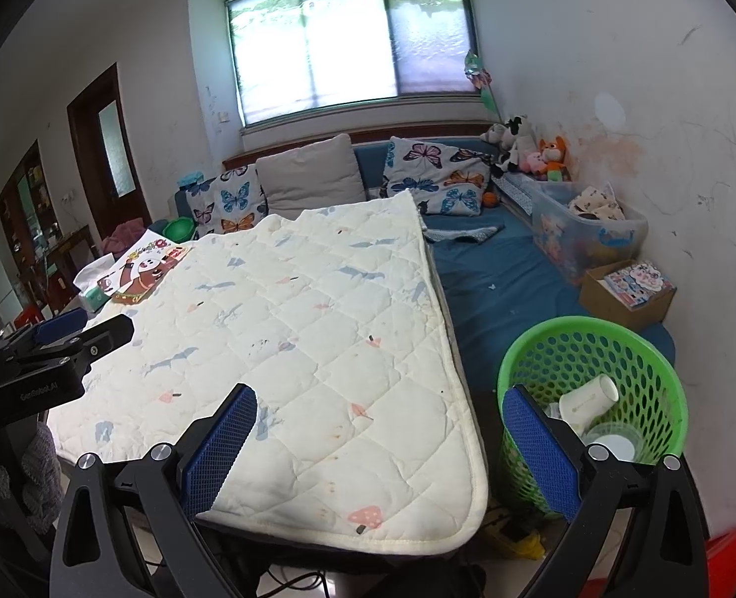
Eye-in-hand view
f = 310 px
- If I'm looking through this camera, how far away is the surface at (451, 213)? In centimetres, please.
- About 147.0 centimetres.
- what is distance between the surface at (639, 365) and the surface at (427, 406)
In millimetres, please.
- About 334 millimetres.
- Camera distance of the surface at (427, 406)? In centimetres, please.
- About 27.1 centimetres.
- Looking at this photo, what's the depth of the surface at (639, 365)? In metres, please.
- About 0.301 metres.
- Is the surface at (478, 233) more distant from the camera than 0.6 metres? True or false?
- True.
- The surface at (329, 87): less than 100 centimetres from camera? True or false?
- False.
